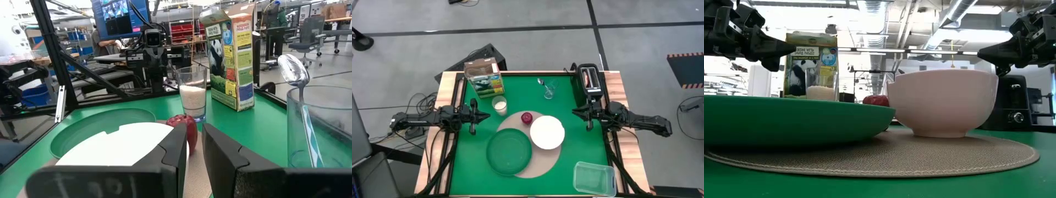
Operator: Which is at less depth: pixel (82, 122) or the metal spoon located at (291, 68)?
Robot: the metal spoon located at (291, 68)
Operator: Range to pixel (106, 31)?
Robot: about 62.1 in
Operator: Figure out whether pixel (191, 150) or pixel (181, 48) is nearer the camera.
Robot: pixel (191, 150)
Operator: How long would a straight line from pixel (144, 64) to the metal spoon located at (291, 68) be?
Robot: about 16.3 in
Operator: What's the distance to pixel (152, 63) from the camera position?
Robot: about 21.7 in
Operator: Could you tell me how far apart pixel (106, 31) and pixel (181, 48) really are?
Robot: about 49.4 in
Operator: At what distance from the camera does pixel (273, 102) appear?
Robot: about 22.9 in
